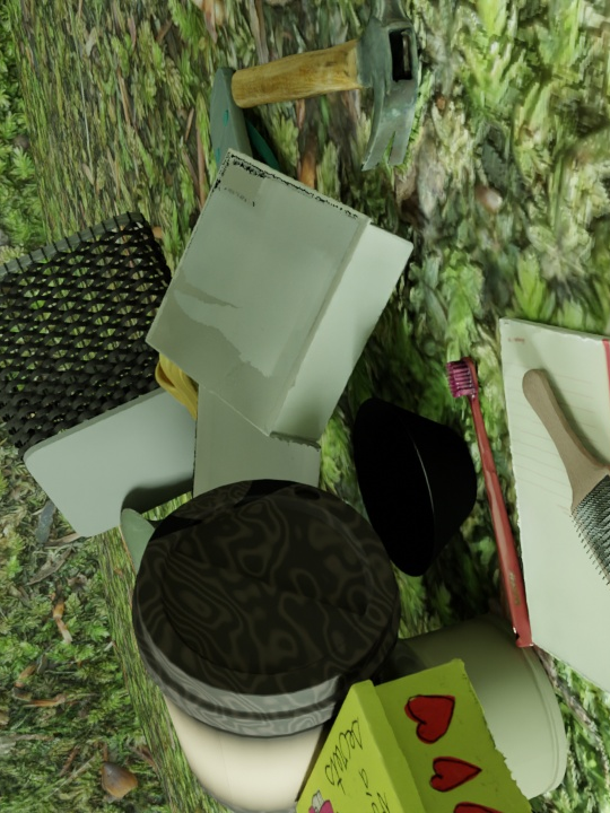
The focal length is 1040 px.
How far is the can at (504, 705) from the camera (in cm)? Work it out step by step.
Edge pixels: (399, 641), (558, 786)
Physical span: about 14.6 cm
Span in pixels = sqrt((558 - 399)^2 + (786 - 641)^2) = 215 px
Depth = focal length * physical span / span in pixels = 1040 * 14.6 / 215 = 70.6 cm
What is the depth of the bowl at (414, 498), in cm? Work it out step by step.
Edge pixels: (372, 398), (422, 575)
Physical span: about 12.6 cm
Span in pixels = sqrt((422 - 372)^2 + (575 - 398)^2) = 184 px
Depth = focal length * physical span / span in pixels = 1040 * 12.6 / 184 = 71.2 cm
